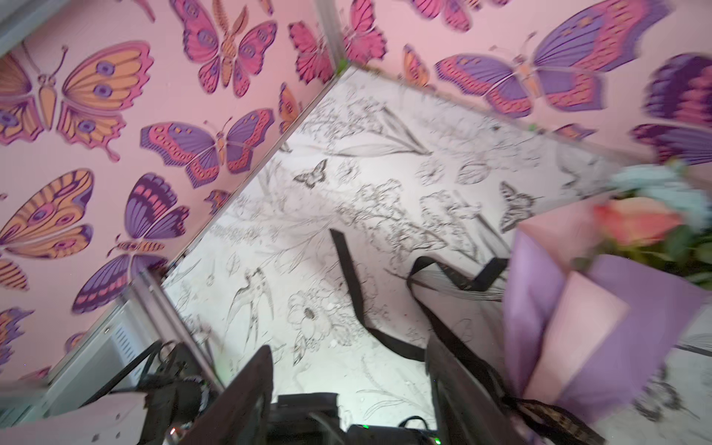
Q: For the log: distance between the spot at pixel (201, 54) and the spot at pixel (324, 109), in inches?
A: 11.1 inches.
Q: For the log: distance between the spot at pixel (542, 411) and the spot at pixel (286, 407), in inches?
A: 11.7 inches.
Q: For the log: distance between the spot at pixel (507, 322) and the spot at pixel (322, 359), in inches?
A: 11.4 inches.
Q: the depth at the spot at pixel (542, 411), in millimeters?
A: 284 millimeters.
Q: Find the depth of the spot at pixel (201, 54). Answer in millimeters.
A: 484 millimeters.
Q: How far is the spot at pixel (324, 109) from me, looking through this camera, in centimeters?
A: 65.9 centimeters.
